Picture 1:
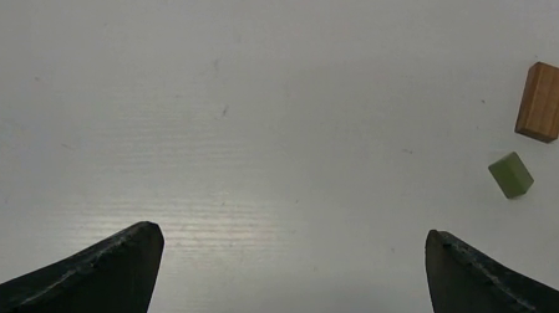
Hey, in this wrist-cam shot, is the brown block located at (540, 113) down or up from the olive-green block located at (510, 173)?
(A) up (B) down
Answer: (A) up
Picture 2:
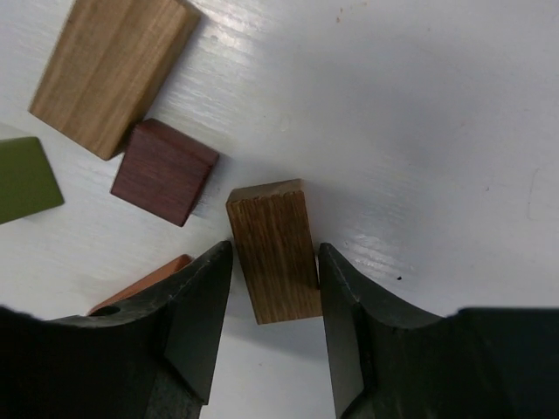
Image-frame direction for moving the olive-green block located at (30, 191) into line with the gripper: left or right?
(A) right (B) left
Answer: (A) right
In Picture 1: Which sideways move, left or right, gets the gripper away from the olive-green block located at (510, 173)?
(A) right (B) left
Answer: (B) left
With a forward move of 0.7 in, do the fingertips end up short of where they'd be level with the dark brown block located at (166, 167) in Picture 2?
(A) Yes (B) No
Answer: (B) No
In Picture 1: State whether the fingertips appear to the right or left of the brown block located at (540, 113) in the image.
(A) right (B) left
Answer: (B) left
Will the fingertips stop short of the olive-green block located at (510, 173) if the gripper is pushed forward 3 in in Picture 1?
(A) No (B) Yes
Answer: (B) Yes
